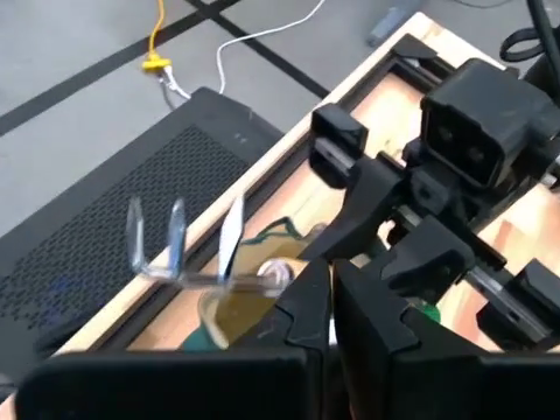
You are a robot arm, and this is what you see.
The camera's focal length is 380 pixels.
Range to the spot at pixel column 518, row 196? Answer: 8.5 in
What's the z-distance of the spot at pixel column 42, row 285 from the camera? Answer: 19.5 in
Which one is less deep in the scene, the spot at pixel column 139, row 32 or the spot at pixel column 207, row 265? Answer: The spot at pixel column 207, row 265
